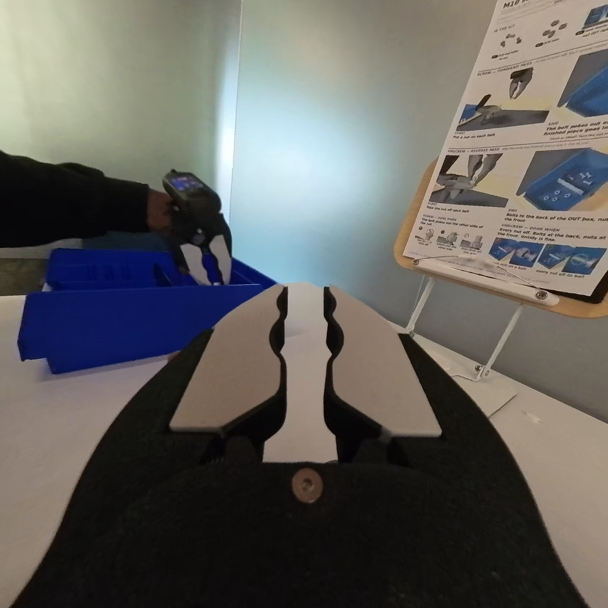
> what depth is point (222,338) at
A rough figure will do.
about 9 centimetres
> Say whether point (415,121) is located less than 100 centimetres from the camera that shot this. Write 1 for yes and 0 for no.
1
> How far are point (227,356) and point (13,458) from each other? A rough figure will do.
about 25 centimetres
